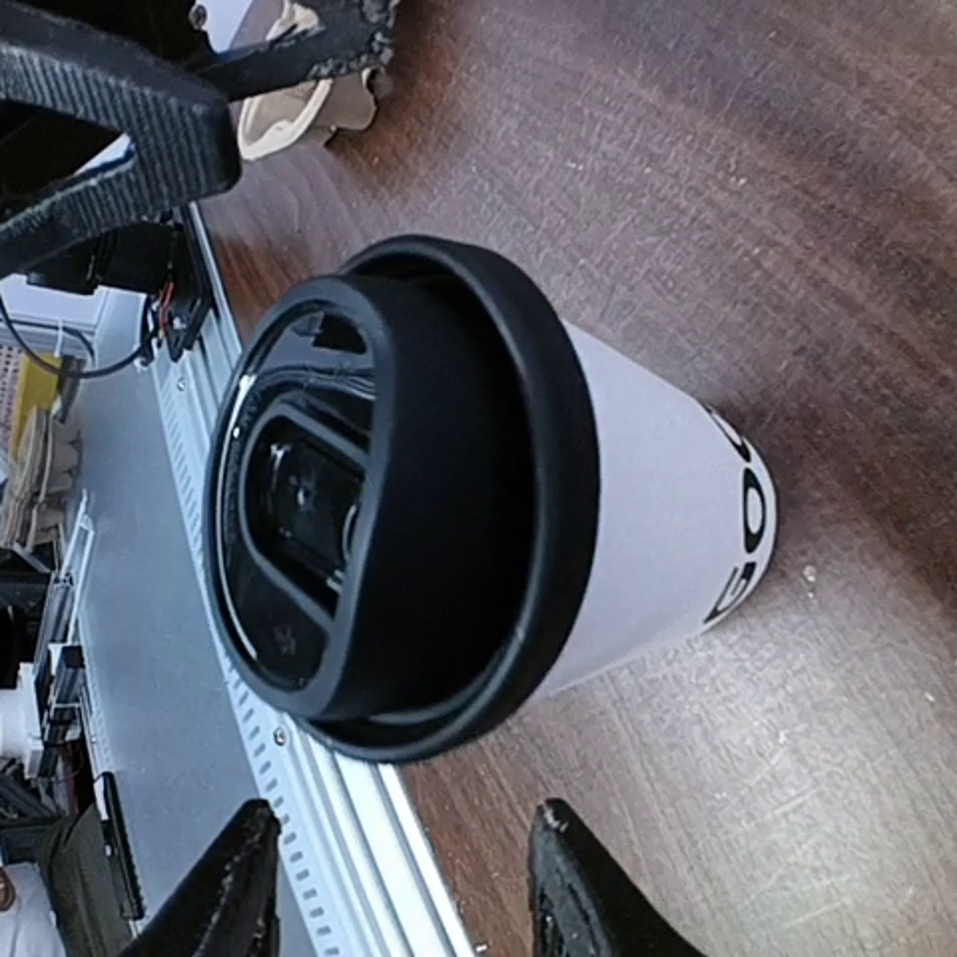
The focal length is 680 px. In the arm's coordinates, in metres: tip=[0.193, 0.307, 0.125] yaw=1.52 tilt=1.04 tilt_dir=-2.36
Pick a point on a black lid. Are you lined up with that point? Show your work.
Black lid: at (403, 489)
Spot straight below the gripper: (732, 720)
Error right in the image ≈ 0.022 m, after correcting for the viewing angle (in raw pixels, the point is left of the landing spot)
Error up in the image ≈ 0.048 m
Image right, in the arm's axes = (cos(yaw), sin(yaw)) = (cos(1.52), sin(1.52)) = (0.051, 0.999)
Image up, in the arm's axes = (-sin(yaw), cos(yaw)) = (-0.999, 0.051)
Move = error right × image right + error up × image up = 0.022 × (0.051, 0.999) + 0.048 × (-0.999, 0.051) = (-0.047, 0.024) m
Goal = tip + move = (0.193, 0.307) + (-0.047, 0.024) = (0.146, 0.331) m
Length of the move = √((-0.047)² + 0.024²) = 0.053 m
Lined up (within 0.02 m)? 0.053 ≥ 0.02, so no
